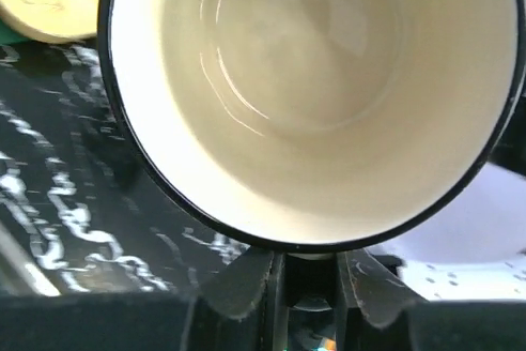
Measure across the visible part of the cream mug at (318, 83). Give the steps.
Physical span: about 8.9 cm
Edge pixels: (106, 83), (521, 83)
Span in pixels = 521 - 106 = 415 px
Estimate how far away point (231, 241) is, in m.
0.524
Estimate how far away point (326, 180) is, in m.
0.118
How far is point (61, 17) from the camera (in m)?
0.474
